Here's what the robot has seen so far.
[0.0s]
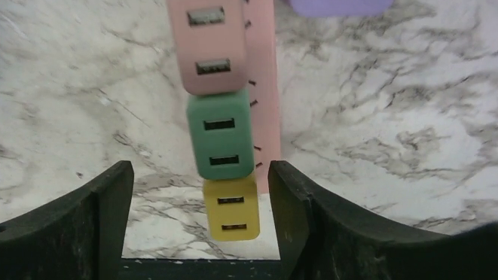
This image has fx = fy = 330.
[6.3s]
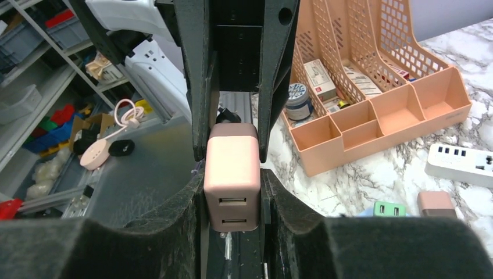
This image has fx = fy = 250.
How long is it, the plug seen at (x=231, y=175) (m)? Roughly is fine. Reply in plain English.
0.06 m, roughly.

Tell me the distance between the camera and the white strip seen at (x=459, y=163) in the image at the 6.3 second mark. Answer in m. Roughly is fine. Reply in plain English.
The depth is 0.40 m.

